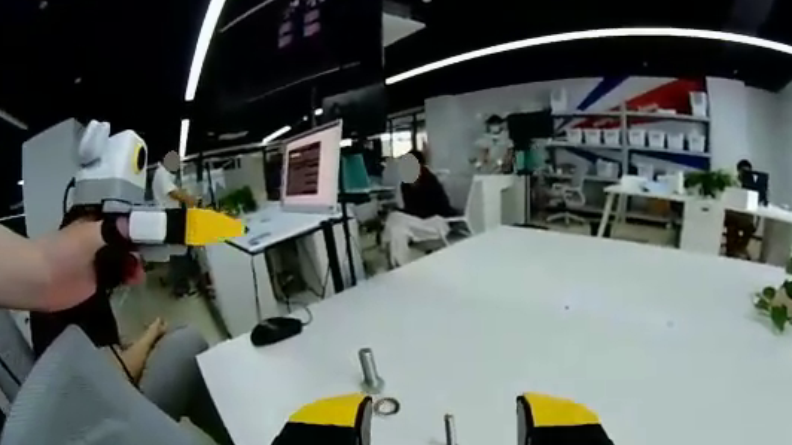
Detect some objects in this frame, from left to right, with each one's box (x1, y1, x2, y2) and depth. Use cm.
1. green potted plant: [217, 186, 258, 216]; 275.8 cm
2. black computer mouse: [250, 317, 304, 347]; 55.1 cm
3. metal bolt: [359, 348, 384, 394]; 40.9 cm
4. metal washer: [374, 397, 400, 417]; 37.8 cm
5. white office chair: [546, 164, 590, 225]; 453.6 cm
6. white storage bin: [603, 129, 621, 147]; 451.1 cm
7. white storage bin: [648, 129, 665, 149]; 393.7 cm

